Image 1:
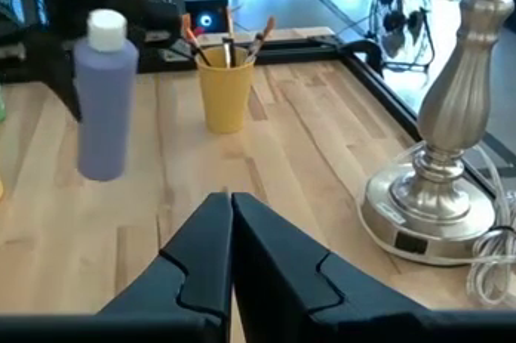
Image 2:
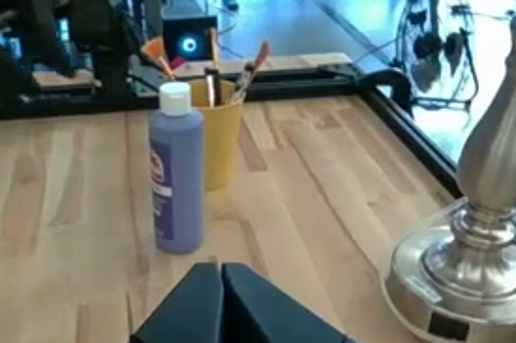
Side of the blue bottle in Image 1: left.
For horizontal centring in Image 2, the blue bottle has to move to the right.
